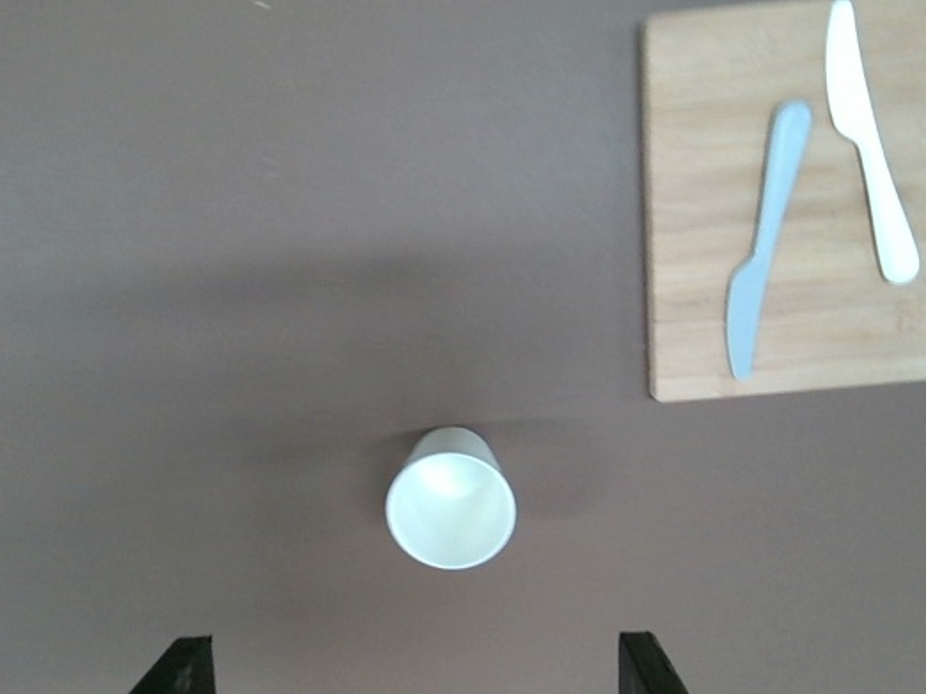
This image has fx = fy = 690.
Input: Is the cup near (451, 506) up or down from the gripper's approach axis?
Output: down
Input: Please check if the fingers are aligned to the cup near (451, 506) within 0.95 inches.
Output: no
